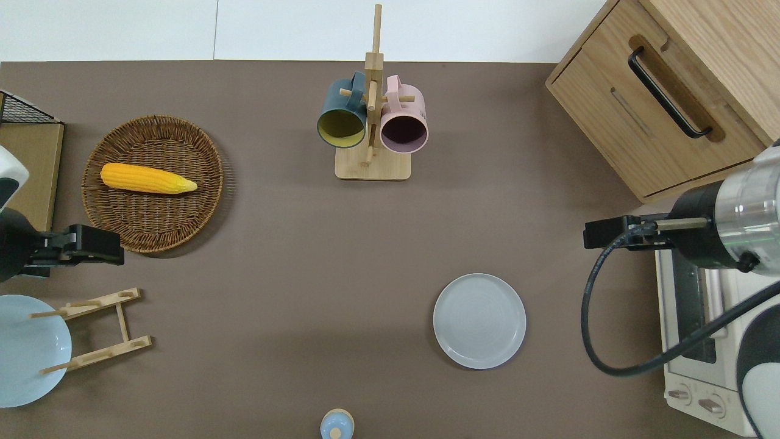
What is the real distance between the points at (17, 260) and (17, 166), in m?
0.10
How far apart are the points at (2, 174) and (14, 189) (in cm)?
1.8
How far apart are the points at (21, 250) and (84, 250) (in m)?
0.05
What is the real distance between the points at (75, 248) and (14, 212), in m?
0.06
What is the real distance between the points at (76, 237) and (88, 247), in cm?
1.4
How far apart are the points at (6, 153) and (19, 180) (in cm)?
2.2
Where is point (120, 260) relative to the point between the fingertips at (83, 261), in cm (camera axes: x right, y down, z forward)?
4.9, -0.3, -0.9
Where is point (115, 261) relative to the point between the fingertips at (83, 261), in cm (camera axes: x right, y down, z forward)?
4.8, -0.2, -1.5
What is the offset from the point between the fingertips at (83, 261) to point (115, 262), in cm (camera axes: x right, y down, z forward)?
4.8, -0.1, -1.5
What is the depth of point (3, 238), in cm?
36.1
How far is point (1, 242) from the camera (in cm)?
35.8
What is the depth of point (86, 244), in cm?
41.3
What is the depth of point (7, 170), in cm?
32.6
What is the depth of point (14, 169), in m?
0.33
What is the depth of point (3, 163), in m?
0.33
